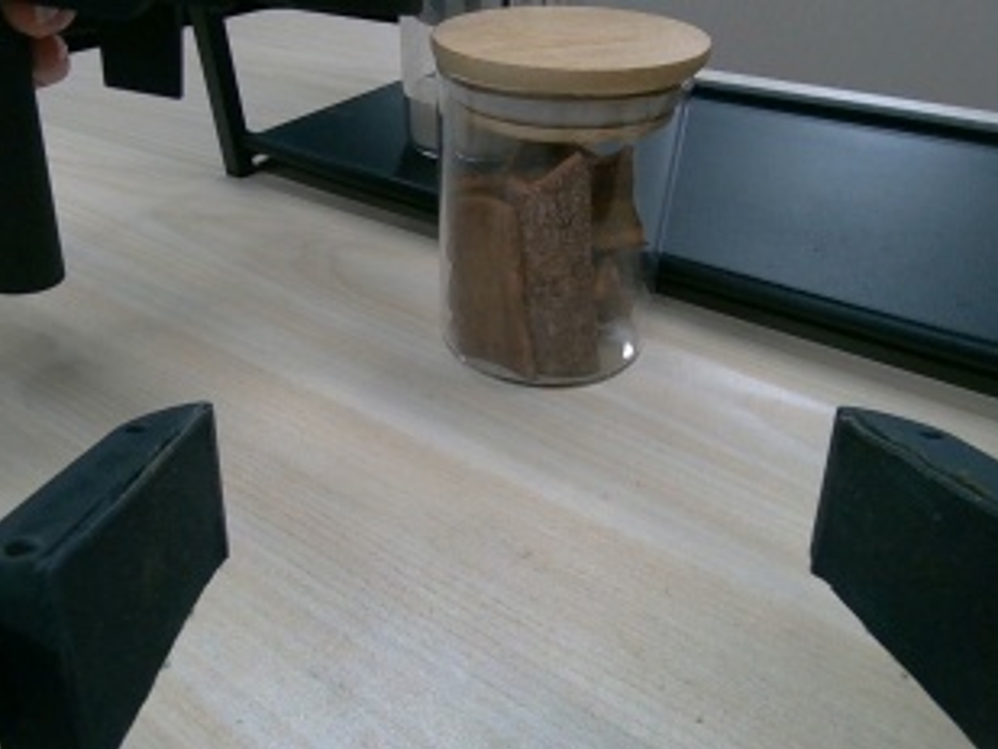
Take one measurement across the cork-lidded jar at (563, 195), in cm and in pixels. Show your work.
Actual size ≈ 5.7 cm
Edges: (444, 195), (666, 195)
Apparent size = 666 − 444 = 222 px
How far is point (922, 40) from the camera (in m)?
1.306
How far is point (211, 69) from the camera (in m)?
0.296
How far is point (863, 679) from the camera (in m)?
0.133
